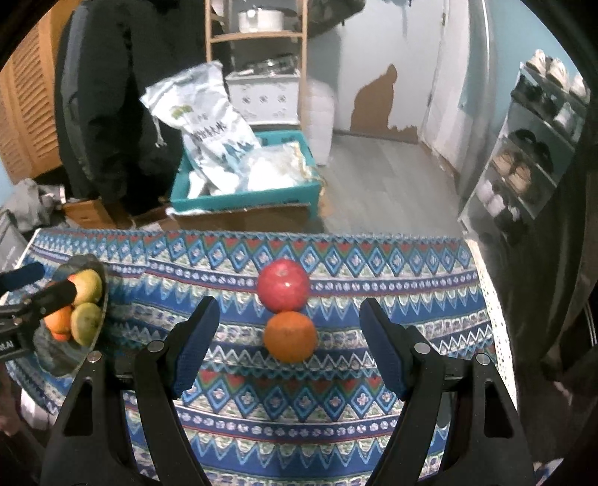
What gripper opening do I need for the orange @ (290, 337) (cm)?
6.4 centimetres
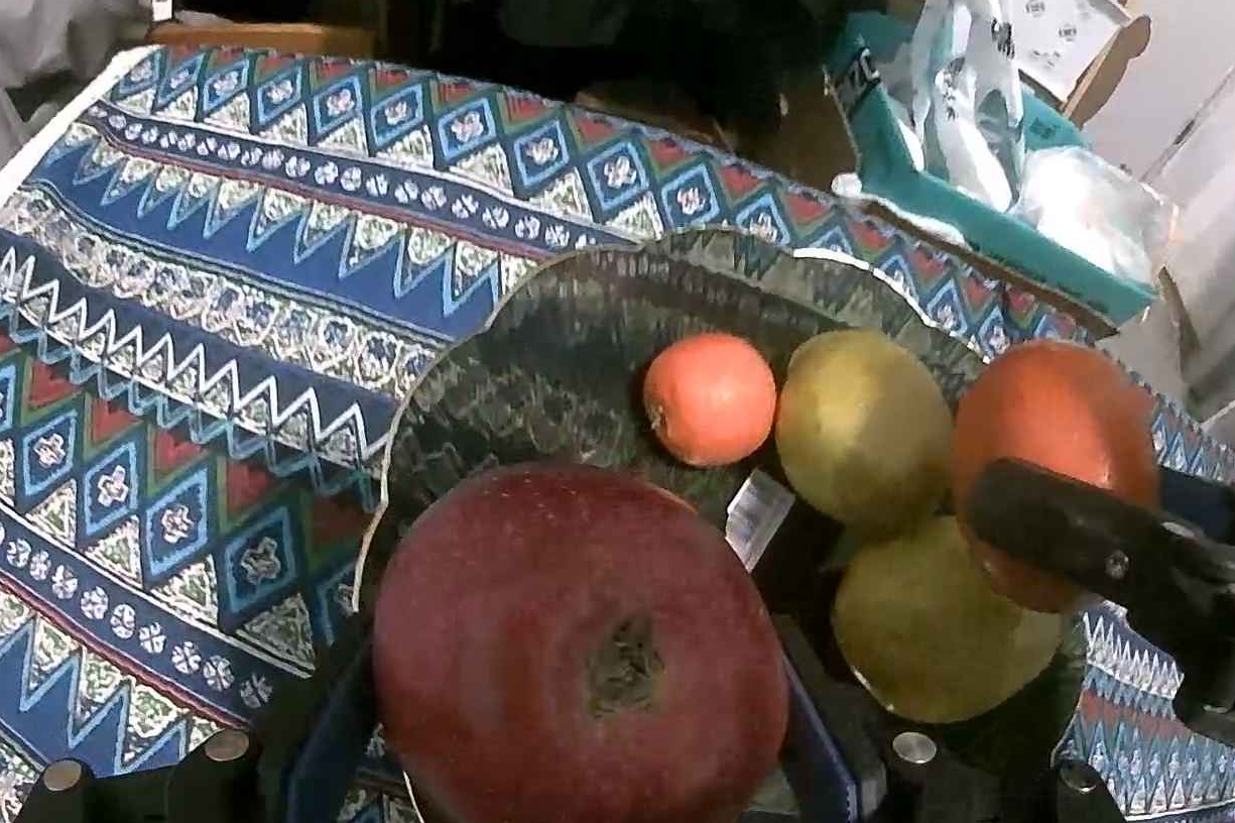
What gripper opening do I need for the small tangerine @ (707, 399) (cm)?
4.5 centimetres
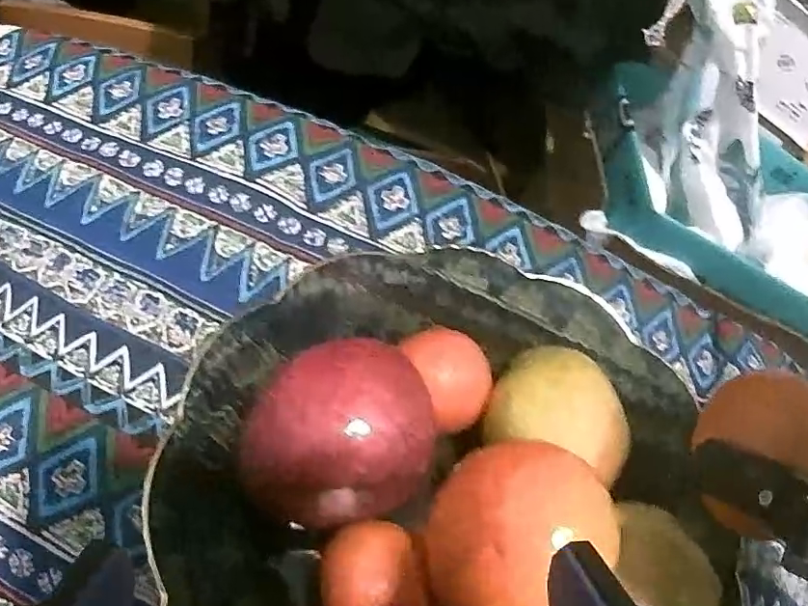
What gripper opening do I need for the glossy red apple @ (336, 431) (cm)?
7.0 centimetres
